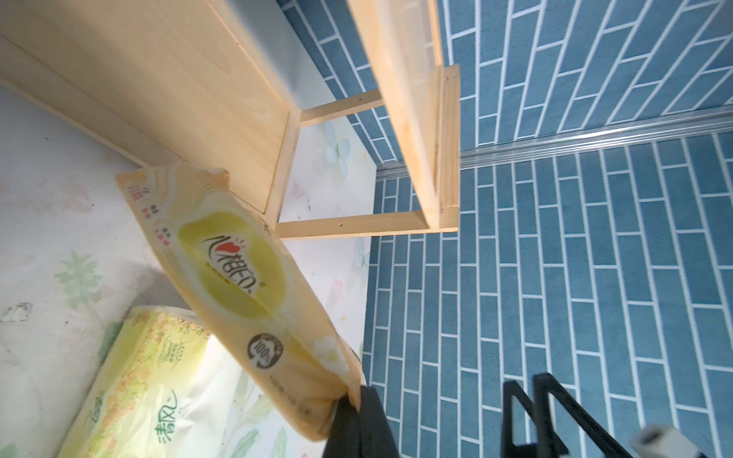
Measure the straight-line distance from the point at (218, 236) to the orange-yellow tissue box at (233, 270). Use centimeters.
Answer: They're about 1.7 centimeters apart.
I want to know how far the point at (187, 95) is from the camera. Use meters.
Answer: That's 0.219 meters.
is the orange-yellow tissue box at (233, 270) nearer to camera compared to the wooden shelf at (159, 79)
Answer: Yes
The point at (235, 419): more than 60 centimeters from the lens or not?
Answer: No
